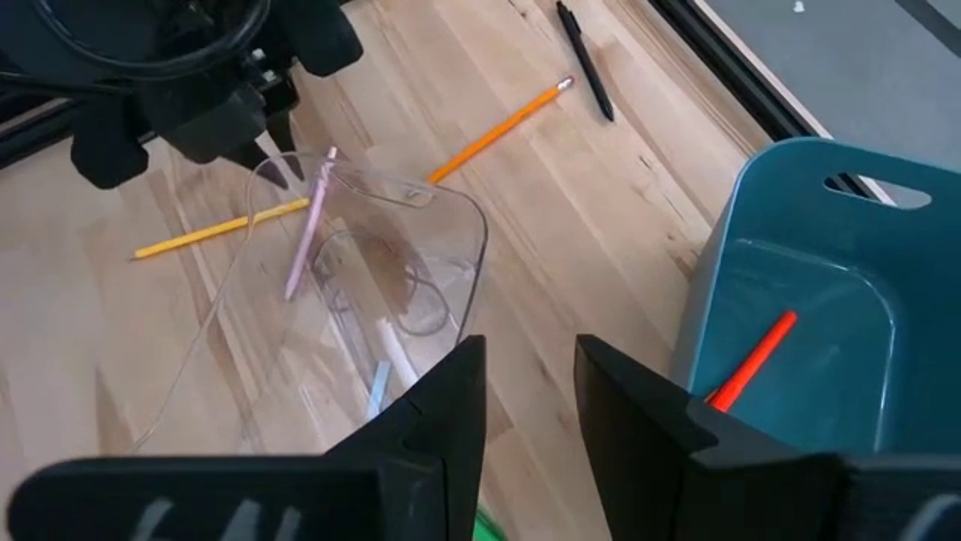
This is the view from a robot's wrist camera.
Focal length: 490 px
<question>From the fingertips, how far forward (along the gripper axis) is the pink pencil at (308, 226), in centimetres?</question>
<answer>32.2 cm</answer>
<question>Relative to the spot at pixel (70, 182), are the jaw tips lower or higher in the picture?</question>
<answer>lower</answer>
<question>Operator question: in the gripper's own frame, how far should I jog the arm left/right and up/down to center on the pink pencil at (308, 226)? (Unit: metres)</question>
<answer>0.172 m to the left and 0.058 m down</answer>
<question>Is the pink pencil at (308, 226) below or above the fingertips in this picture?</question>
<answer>above</answer>
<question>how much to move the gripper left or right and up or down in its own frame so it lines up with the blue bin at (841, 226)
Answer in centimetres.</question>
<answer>24.6 cm to the right and 3.7 cm down</answer>
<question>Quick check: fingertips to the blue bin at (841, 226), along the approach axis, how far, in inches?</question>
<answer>9.7 in</answer>
